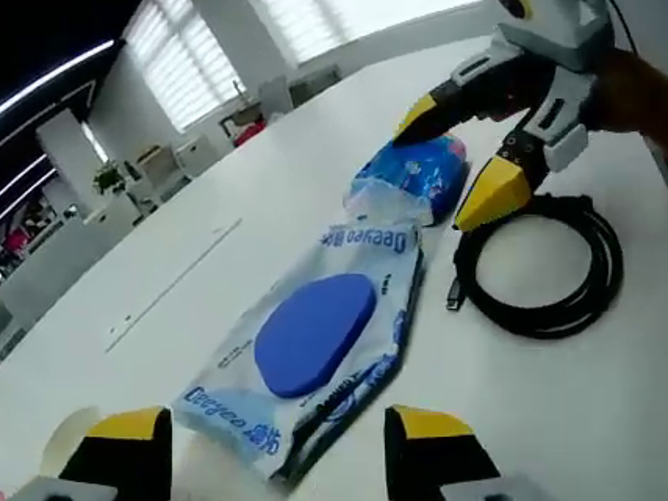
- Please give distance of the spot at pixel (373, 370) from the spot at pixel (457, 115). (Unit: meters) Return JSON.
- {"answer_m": 0.185}
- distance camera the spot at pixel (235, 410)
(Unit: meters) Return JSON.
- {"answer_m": 0.190}
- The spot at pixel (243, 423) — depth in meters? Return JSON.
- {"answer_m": 0.179}
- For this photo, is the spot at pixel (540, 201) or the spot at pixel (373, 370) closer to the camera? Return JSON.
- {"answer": "spot at pixel (373, 370)"}
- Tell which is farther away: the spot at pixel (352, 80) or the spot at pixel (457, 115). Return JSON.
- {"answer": "spot at pixel (352, 80)"}
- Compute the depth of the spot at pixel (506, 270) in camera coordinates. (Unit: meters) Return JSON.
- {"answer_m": 0.219}
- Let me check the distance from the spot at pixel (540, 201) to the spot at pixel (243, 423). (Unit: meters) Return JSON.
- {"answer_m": 0.278}
